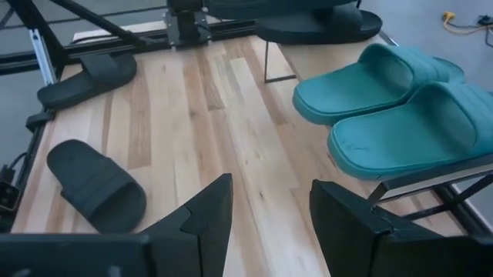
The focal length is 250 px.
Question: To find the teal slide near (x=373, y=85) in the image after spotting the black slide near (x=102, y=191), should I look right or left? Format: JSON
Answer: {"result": "right"}

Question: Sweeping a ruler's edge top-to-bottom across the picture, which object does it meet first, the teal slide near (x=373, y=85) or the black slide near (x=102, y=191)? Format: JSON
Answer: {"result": "the teal slide"}

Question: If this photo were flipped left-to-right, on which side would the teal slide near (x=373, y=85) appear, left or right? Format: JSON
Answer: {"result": "left"}

